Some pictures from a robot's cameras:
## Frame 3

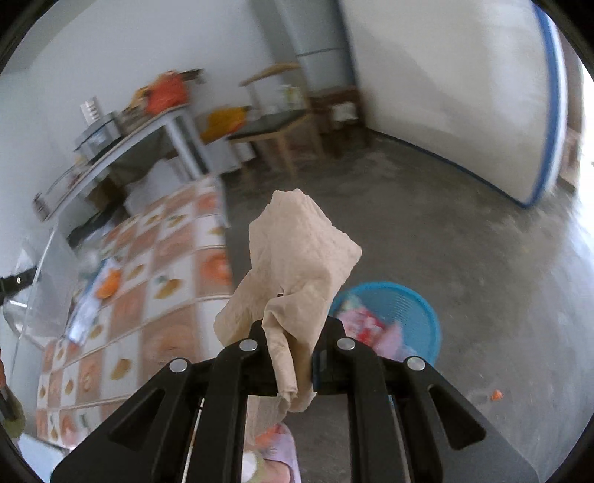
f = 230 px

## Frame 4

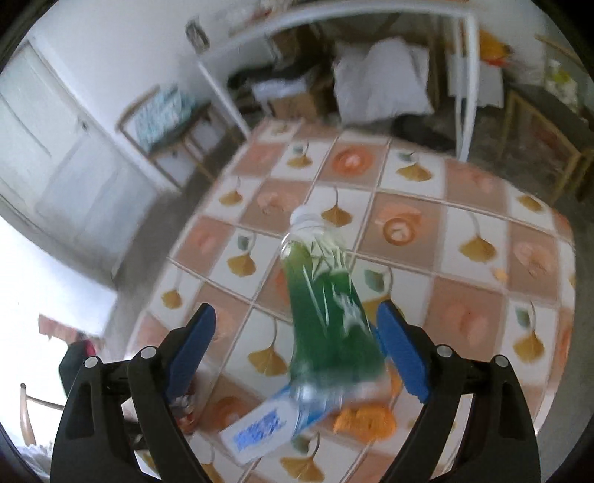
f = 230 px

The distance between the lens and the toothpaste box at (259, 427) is 16.7 cm.
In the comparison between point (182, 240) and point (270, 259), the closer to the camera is point (270, 259).
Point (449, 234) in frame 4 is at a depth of 22.7 cm.
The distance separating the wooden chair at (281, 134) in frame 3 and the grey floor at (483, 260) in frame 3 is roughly 102.3 cm.
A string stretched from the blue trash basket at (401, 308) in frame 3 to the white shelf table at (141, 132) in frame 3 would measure 118.7 cm.
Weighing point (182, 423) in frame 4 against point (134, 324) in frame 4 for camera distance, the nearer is point (182, 423) in frame 4.
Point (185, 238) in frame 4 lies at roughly 38.1 cm from the camera.
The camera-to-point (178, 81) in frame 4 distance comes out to 108.7 cm.
